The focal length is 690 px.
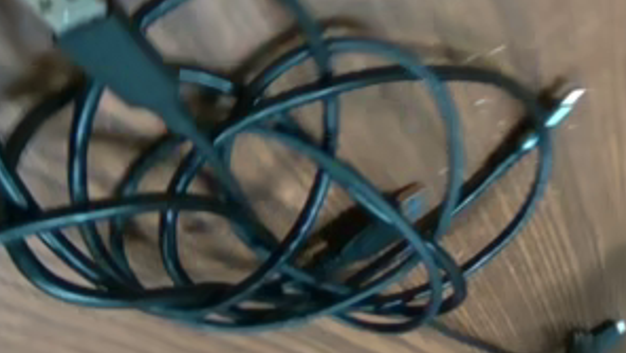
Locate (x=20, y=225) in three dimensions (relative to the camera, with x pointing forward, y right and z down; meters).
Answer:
(0.177, -0.075, 0.013)

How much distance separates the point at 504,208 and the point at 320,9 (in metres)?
0.136

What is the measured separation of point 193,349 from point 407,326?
0.312 feet

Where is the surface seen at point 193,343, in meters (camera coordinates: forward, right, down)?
(0.248, -0.044, 0.061)

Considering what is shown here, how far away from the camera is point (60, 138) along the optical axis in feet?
0.586

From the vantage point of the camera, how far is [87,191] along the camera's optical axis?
0.607 feet

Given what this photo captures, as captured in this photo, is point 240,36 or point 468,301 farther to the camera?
point 468,301

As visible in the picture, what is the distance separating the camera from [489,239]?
0.295 metres

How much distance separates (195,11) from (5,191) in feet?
0.210

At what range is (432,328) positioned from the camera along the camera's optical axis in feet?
1.048

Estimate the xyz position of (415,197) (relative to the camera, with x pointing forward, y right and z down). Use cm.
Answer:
(25.5, 3.8, 0.8)

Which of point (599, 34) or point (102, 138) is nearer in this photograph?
point (102, 138)

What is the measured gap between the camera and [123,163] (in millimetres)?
191

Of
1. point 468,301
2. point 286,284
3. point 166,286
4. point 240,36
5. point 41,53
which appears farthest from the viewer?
point 468,301

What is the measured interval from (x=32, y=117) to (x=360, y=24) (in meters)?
0.091

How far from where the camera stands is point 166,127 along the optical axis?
0.625 ft

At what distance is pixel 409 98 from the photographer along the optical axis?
0.224 m

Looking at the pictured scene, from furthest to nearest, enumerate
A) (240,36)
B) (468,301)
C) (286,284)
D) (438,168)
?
(468,301)
(438,168)
(286,284)
(240,36)

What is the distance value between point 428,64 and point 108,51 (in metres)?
0.101

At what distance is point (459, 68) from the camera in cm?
22.5

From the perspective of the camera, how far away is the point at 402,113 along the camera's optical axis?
0.745ft

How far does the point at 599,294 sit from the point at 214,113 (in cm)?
27.8

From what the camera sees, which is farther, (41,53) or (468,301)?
(468,301)
